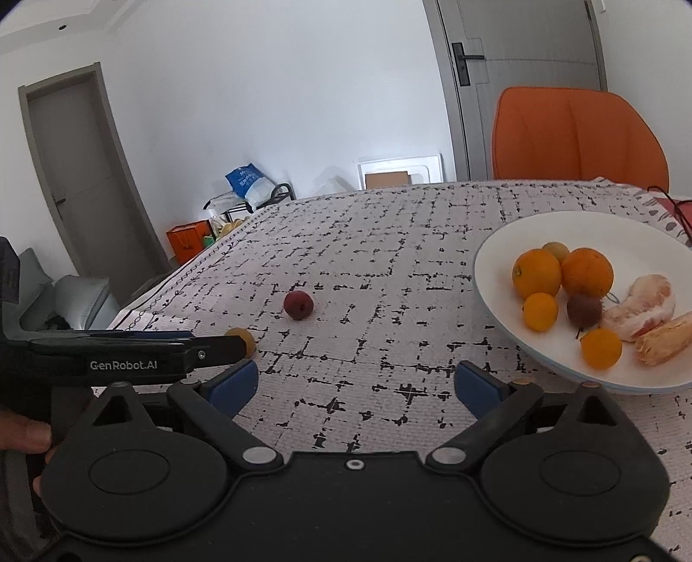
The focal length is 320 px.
<question>Jaw opening for the small red fruit?</question>
<answer>0.026 m.</answer>
<question>Between the small red fruit and the orange box located at [186, 238], which is nearer the lens?</question>
<answer>The small red fruit.</answer>
<question>Compute the norm of the vector from the small red fruit located at [299, 305] to the white plate located at [616, 244].</question>
<answer>0.287 m.</answer>
